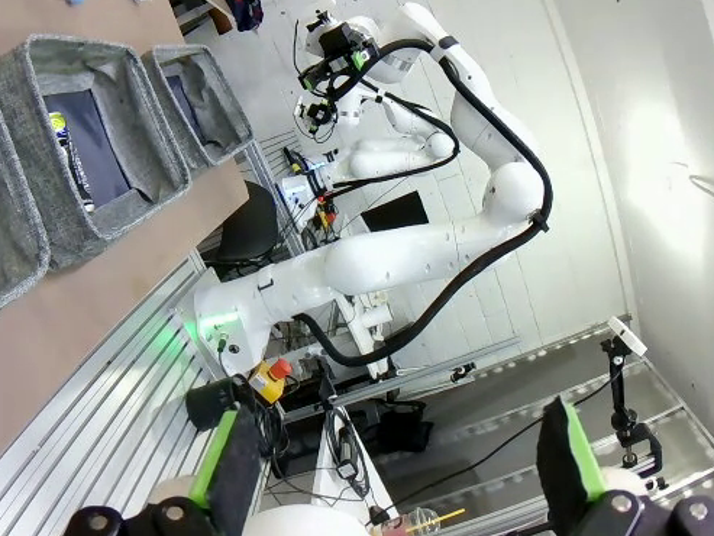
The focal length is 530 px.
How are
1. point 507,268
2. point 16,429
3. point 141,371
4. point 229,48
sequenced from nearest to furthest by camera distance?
point 16,429
point 141,371
point 229,48
point 507,268

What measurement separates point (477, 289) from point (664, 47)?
7.667 ft

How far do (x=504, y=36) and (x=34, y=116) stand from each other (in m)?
3.511

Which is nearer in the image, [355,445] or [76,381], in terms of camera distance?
[76,381]

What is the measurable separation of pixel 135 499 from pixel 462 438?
11.203 ft

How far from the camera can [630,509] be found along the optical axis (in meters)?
0.086

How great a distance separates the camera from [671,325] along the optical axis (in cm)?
319.7

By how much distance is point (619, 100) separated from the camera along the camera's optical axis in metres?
2.865

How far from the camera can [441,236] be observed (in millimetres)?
949

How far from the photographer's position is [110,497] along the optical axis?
59.9cm

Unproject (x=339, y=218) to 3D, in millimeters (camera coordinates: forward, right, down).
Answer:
(2923, -97, -279)

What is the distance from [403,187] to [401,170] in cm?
147.6

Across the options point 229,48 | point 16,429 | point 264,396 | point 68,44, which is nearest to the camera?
point 16,429

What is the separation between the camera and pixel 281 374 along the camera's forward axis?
1.126m

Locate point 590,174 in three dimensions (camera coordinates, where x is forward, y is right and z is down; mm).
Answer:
(3608, 1731, -704)

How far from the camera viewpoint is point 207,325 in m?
1.002

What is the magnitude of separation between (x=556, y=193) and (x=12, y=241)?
3.793 meters

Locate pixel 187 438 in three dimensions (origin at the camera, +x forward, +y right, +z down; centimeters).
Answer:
(84.5, -29.5, 29.3)

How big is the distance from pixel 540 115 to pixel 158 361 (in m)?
3.347

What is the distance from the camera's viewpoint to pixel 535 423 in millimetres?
3494

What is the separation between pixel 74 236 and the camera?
440mm

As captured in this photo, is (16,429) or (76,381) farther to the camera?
(76,381)
